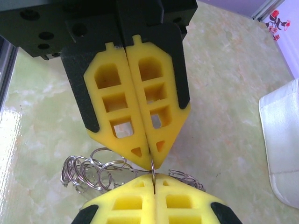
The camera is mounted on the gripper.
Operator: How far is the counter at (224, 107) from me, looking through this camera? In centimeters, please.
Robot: 39.7 centimeters
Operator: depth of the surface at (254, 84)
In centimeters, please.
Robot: 47.6 centimeters
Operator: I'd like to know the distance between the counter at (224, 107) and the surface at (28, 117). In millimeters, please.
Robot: 363 millimeters
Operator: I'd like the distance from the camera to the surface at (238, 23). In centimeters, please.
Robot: 58.0 centimeters
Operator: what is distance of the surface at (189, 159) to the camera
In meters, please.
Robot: 0.314 meters
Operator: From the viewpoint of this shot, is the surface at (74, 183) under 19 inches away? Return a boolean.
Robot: true
